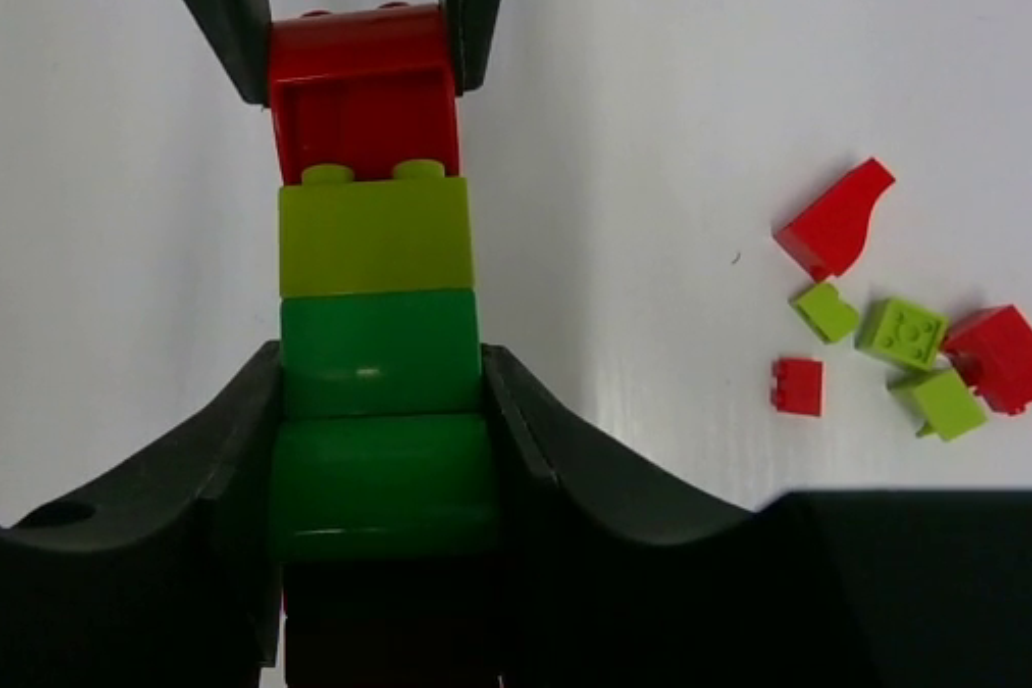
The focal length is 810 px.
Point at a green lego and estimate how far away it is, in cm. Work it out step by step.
Location: (818, 305)
Edge pixels: (808, 289), (846, 334)
Span in pixels = sqrt((846 - 808)^2 + (334 - 289)^2) = 59 px
Real span ≈ 1.6 cm
Depth = focal length * real span / span in pixels = 810 * 1.6 / 59 = 22.0 cm
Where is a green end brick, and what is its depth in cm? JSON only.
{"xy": [904, 333], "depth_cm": 22.2}
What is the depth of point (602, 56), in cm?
25.7
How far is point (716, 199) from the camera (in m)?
0.24
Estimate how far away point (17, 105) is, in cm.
28.5
